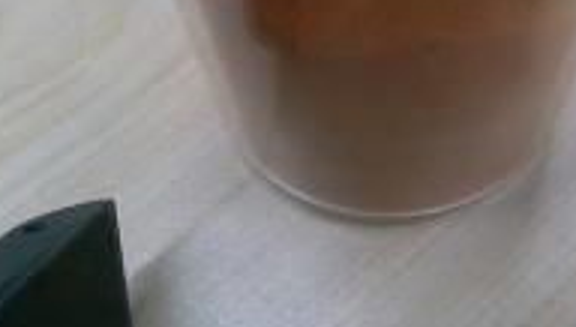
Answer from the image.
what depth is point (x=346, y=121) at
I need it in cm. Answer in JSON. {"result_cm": 9.6}
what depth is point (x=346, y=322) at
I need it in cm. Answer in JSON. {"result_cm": 11.2}
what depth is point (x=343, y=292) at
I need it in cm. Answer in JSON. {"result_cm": 11.5}
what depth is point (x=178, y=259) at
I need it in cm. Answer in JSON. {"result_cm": 12.2}
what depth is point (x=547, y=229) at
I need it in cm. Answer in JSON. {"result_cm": 11.4}
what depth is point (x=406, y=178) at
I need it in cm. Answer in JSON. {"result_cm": 10.9}
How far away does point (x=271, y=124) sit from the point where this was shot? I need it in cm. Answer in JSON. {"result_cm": 10.7}
